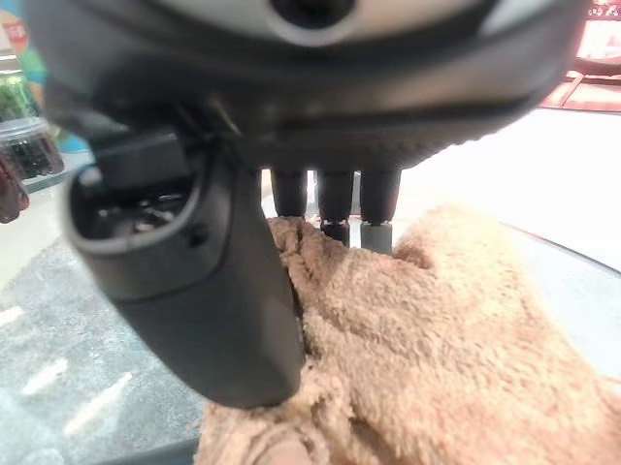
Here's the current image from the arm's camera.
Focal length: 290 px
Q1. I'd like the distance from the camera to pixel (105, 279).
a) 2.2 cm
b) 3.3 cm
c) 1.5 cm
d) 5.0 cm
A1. d

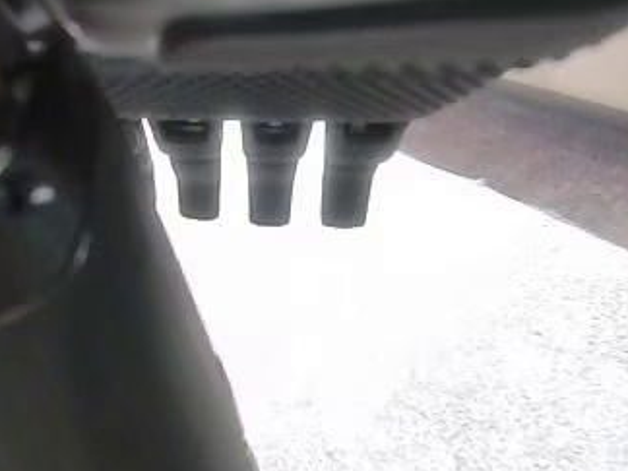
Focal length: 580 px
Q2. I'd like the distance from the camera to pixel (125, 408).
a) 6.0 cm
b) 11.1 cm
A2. a

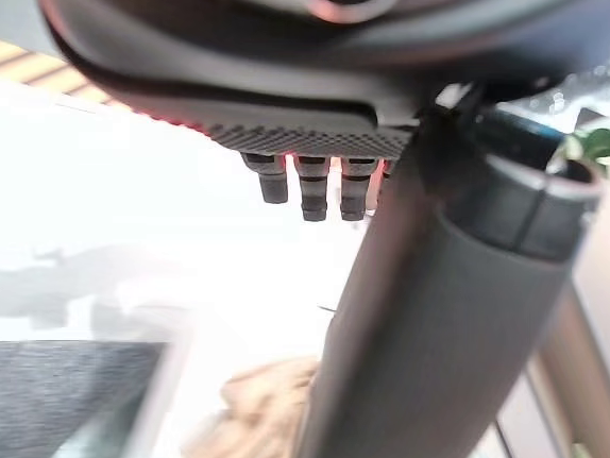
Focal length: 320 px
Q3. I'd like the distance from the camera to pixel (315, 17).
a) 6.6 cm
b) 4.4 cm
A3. b

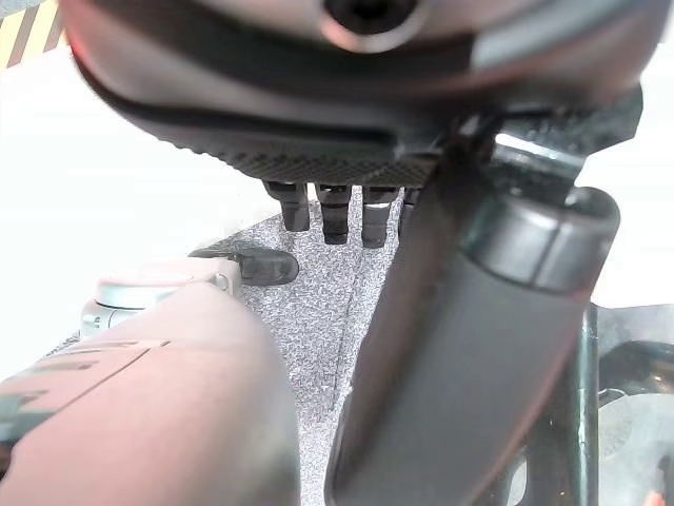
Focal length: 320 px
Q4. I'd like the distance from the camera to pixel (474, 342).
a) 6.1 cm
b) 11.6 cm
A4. a

